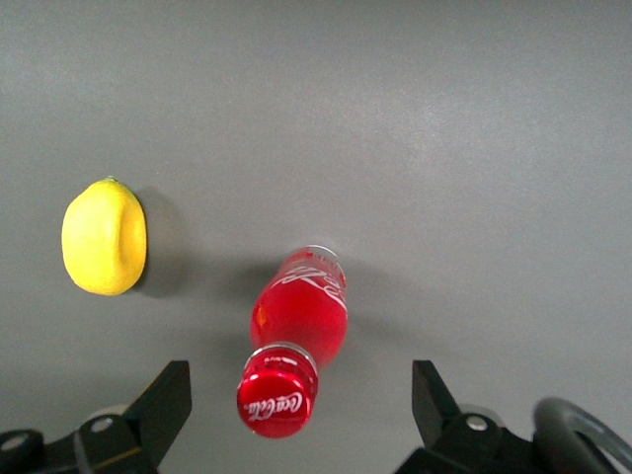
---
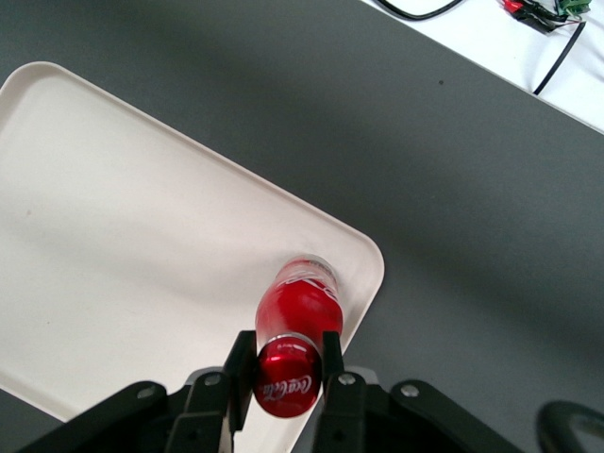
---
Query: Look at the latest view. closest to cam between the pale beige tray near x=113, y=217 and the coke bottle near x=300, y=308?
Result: The coke bottle
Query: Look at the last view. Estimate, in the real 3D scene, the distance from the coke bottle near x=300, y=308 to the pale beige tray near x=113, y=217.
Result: 23.8 cm
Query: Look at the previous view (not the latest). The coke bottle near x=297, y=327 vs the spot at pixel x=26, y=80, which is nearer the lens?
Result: The coke bottle near x=297, y=327
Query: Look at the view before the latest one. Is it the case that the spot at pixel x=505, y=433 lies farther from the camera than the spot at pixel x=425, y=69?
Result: Nope
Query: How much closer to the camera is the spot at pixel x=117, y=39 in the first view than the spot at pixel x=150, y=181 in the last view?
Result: 4.6 cm
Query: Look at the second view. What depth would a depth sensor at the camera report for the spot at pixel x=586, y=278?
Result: 34.7 cm
